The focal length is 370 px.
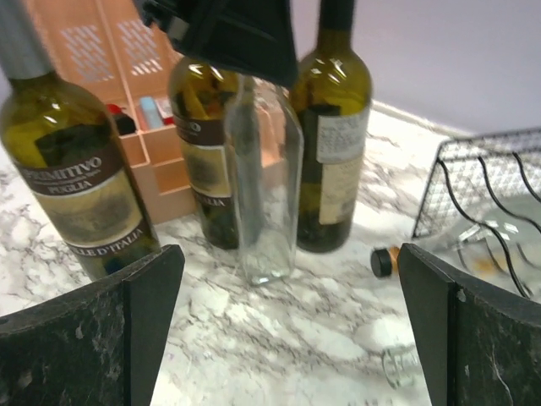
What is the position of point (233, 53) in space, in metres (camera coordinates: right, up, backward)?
(-0.019, 0.077, -0.192)

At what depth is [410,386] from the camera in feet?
0.995

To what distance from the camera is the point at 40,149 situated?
0.859 ft

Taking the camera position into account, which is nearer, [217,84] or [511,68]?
[217,84]

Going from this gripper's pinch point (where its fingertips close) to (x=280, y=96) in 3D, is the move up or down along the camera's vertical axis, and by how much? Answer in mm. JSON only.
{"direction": "up", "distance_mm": 97}

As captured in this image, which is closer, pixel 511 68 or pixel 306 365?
pixel 306 365

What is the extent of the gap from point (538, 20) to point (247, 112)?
1.478 feet

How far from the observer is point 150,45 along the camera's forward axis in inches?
24.75

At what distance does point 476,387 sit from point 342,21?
25.7 cm

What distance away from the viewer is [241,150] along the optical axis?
27.6 cm

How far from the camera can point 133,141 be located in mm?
448

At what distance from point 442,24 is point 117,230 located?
20.73 inches

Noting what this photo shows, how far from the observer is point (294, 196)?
318mm

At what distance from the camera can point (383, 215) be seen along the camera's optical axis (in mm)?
455

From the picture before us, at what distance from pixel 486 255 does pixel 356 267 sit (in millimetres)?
145

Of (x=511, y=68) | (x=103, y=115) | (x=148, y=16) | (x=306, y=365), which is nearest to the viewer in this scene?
(x=148, y=16)

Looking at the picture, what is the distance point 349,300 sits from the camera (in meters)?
0.368

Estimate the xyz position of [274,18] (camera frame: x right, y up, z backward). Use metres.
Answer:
(0.002, 0.096, -0.192)

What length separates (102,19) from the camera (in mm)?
572

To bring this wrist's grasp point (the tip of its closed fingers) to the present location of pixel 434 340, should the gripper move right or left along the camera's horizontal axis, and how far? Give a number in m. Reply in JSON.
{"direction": "right", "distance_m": 0.041}

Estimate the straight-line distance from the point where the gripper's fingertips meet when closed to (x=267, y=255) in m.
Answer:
0.216

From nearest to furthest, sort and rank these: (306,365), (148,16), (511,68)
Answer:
(148,16), (306,365), (511,68)

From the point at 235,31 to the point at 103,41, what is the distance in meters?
0.507

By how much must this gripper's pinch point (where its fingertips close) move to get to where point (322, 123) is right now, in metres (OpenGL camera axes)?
(0.034, 0.085, -0.151)

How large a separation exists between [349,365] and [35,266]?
350mm

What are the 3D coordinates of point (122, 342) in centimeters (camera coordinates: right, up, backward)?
(-4.0, -3.7, -10.2)
